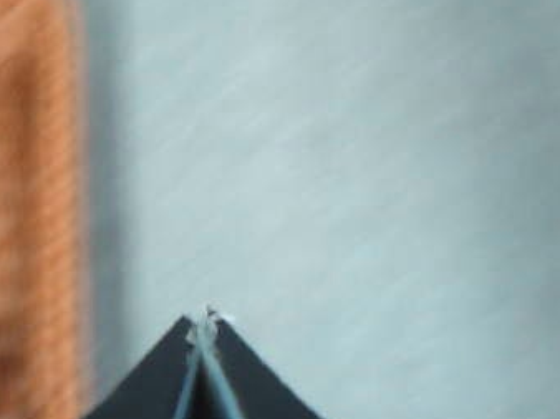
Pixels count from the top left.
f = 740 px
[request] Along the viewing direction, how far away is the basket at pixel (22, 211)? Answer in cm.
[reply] 43.1 cm
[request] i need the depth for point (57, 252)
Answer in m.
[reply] 0.373 m
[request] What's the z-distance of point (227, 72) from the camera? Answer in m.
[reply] 0.471 m
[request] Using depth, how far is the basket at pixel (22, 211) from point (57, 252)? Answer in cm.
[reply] 7.4 cm
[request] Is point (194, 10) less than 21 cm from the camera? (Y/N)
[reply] N
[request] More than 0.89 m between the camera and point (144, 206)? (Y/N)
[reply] N
